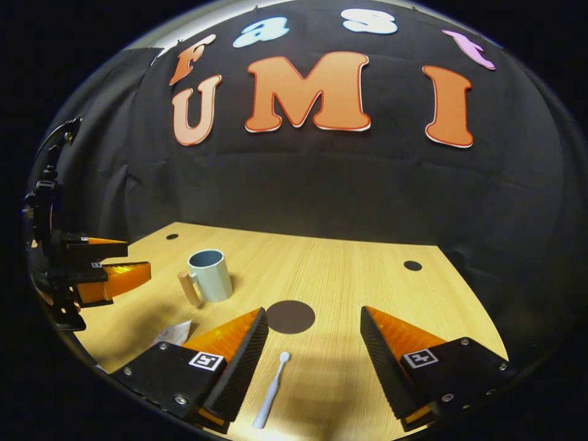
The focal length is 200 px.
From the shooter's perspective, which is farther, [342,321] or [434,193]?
[434,193]

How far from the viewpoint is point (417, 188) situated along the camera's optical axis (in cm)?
45.5

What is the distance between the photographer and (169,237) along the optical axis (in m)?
0.64

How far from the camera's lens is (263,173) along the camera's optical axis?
1.881 ft

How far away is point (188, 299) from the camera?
0.28 m

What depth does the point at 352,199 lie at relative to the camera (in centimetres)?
53.3

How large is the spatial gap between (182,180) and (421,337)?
83.9 centimetres

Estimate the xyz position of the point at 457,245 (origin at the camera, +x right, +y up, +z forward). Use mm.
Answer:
(538, -90, 479)

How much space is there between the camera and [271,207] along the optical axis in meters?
0.62

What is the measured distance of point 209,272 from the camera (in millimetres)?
301

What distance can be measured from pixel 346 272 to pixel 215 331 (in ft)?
1.19

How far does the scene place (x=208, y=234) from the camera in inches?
26.07

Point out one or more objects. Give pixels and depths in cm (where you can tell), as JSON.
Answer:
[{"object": "toothbrush", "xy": [271, 392]}, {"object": "coaster", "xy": [290, 316], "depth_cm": 28.9}, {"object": "cup", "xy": [211, 275], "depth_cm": 30.3}]

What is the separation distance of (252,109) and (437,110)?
1.700 ft

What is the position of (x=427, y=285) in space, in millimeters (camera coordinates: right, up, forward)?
(292, -161, 336)

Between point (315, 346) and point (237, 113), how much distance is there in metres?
0.67

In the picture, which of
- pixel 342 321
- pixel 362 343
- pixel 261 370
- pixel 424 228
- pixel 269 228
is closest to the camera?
pixel 261 370

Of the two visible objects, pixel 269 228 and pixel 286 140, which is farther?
pixel 269 228
